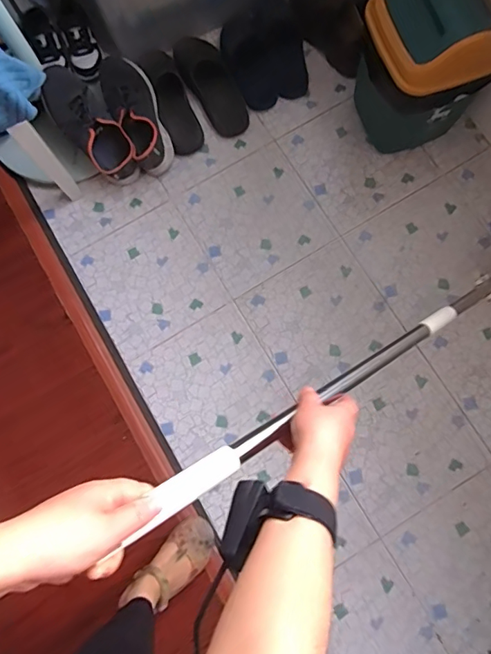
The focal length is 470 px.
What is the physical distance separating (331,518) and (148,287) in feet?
2.876

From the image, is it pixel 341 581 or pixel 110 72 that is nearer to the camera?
pixel 341 581

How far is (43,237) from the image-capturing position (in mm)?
1213

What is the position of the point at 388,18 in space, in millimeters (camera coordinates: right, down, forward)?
(283, -613, 913)

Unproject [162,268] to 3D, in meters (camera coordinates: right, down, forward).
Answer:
(-0.204, -0.146, 1.169)

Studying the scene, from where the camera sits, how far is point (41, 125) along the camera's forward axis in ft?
3.879

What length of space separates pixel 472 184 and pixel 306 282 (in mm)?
500

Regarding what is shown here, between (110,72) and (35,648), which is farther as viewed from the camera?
(110,72)

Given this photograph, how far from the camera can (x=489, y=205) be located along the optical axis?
1.180m

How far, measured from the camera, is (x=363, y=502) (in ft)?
3.439

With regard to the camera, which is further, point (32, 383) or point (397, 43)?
point (32, 383)

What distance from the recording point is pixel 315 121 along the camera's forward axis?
1235mm

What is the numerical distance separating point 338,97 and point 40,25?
0.823 meters

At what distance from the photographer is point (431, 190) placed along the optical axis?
118.9cm

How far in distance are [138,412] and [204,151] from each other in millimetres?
676

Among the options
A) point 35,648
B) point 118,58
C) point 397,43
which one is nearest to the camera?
point 397,43

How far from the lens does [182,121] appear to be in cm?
121.2

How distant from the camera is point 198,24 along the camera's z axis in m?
1.262

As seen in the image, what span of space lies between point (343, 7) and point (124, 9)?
55.0cm

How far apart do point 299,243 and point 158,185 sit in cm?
39.2

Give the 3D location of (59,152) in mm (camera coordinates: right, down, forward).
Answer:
(-468, -440, 1177)

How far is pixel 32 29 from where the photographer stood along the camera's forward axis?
4.085ft

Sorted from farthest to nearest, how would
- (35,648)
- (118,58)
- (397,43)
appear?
(118,58) → (35,648) → (397,43)
